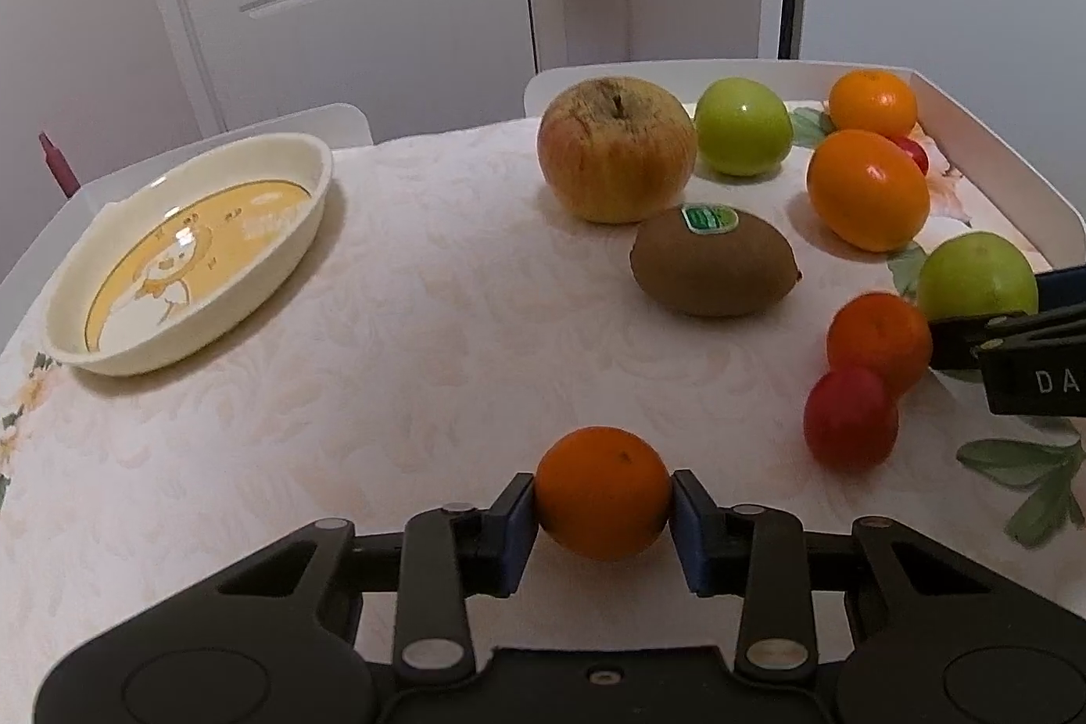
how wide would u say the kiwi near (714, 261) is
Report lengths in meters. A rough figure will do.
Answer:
In reality, the kiwi near (714, 261) is 0.04 m wide.
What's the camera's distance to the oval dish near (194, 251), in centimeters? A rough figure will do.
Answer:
The oval dish near (194, 251) is at a depth of 28 cm.
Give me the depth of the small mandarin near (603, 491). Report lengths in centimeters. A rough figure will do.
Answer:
From the lens, the small mandarin near (603, 491) is about 13 cm away.
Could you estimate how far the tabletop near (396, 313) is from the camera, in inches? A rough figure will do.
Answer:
The range from the camera to the tabletop near (396, 313) is 9 in.
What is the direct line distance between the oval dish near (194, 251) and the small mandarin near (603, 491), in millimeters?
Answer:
The segment joining the oval dish near (194, 251) and the small mandarin near (603, 491) has a length of 296 mm.
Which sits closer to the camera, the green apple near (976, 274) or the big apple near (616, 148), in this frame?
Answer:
Of the green apple near (976, 274) and the big apple near (616, 148), the shallower in depth is the green apple.
